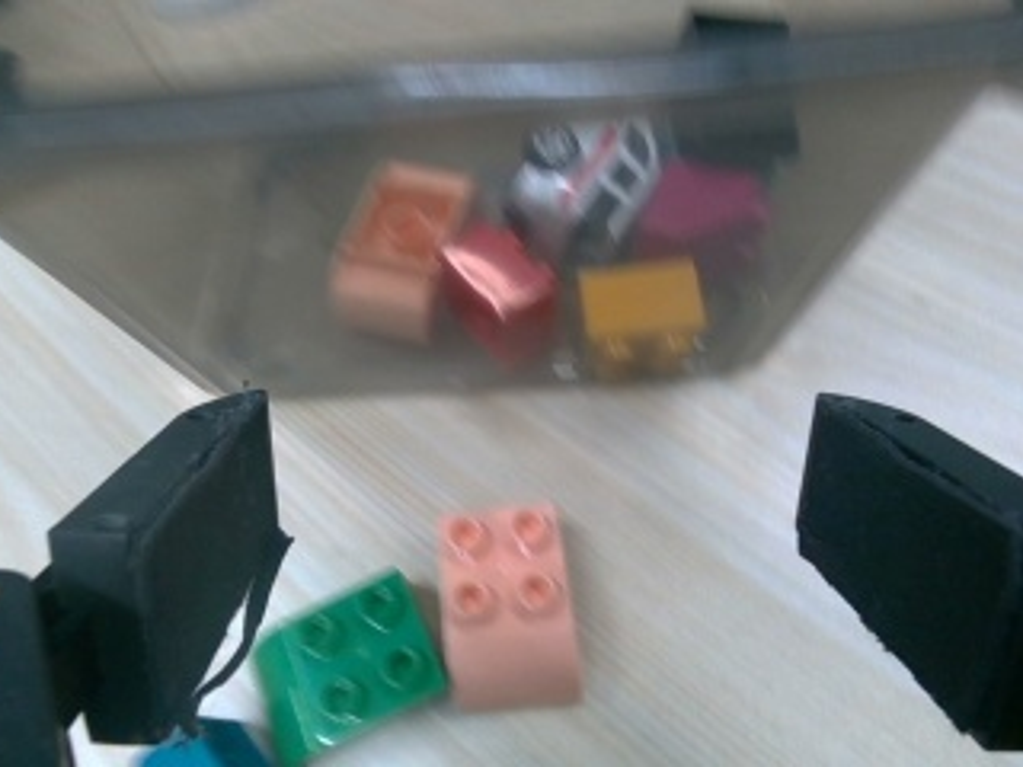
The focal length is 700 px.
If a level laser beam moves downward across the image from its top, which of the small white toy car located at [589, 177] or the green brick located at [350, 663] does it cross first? the small white toy car
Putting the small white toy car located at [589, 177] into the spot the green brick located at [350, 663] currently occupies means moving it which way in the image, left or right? left
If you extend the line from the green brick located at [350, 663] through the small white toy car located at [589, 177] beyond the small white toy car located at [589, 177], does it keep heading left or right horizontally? right
